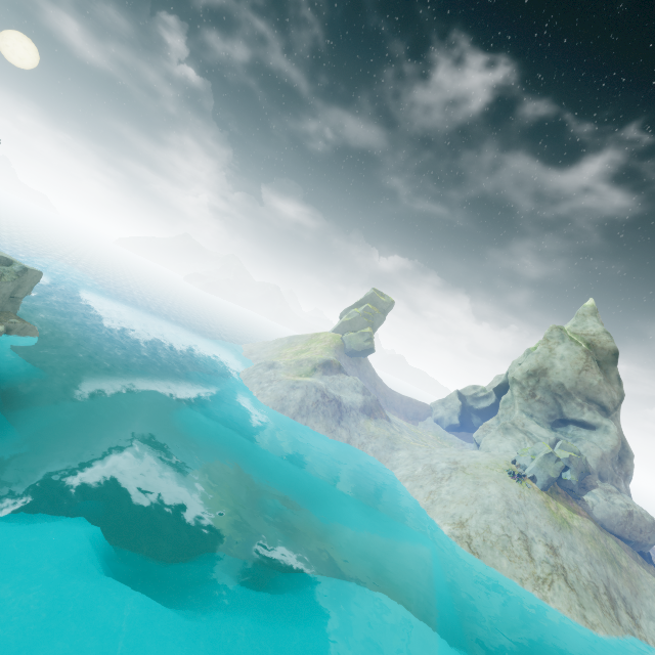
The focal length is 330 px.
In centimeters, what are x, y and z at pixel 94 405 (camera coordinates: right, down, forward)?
(-2533, 852, 3562)

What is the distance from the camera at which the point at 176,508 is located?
1110 inches

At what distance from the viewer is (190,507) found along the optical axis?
2872 cm

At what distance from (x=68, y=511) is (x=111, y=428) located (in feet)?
57.5

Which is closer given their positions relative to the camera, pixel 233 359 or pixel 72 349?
pixel 72 349

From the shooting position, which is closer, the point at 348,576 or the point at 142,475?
the point at 348,576

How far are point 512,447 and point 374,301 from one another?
141 feet

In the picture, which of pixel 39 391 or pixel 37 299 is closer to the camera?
pixel 39 391

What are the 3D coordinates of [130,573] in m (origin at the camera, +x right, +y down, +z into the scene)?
(-9.94, 12.42, 16.53)

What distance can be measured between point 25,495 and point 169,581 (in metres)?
13.0

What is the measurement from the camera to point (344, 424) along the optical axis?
145ft

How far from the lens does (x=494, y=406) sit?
61.7m

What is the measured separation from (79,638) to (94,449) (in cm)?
2398

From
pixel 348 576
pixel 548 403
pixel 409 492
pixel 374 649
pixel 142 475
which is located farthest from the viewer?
pixel 548 403

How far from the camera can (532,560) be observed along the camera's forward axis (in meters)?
27.7

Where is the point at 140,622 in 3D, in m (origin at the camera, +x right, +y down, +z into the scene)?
(-6.59, 10.42, 11.55)

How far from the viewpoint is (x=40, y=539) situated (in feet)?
41.9

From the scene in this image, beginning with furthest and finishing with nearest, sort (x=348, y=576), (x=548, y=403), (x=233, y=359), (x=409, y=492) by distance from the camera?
1. (x=233, y=359)
2. (x=548, y=403)
3. (x=409, y=492)
4. (x=348, y=576)

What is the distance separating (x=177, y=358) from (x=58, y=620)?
57973 millimetres

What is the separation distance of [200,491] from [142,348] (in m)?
45.1

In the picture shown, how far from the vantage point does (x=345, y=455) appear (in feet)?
131

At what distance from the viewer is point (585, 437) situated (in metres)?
41.8

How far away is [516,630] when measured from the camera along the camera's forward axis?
77.3 ft
